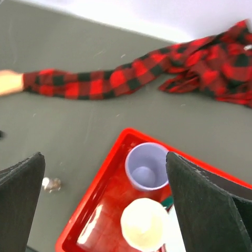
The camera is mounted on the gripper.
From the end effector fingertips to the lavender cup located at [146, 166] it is three hundred twenty-three millimetres.
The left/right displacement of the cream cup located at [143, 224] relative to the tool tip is sixty-one millimetres to the right.
